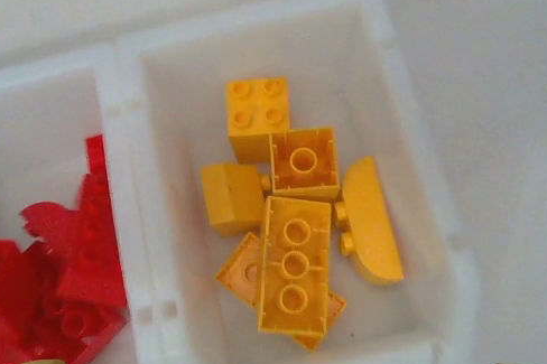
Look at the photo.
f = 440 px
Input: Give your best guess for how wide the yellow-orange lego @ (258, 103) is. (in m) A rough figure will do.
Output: 0.03
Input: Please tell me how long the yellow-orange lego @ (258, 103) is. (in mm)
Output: 43
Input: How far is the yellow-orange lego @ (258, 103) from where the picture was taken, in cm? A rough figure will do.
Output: 22
